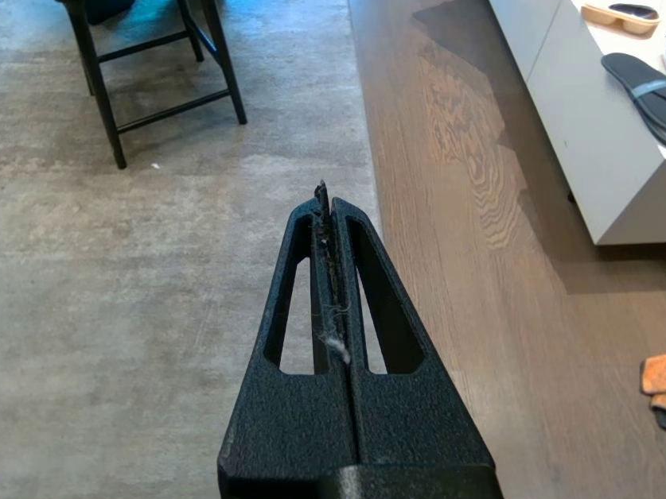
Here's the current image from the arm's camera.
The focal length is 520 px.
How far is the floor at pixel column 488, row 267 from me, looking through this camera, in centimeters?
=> 135.6
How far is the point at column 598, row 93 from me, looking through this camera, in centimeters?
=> 121.4
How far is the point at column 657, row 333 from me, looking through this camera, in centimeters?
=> 127.0
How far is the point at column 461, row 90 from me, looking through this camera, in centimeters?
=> 173.6
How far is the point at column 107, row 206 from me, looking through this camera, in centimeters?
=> 142.7
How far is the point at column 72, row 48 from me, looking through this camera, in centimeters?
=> 181.5
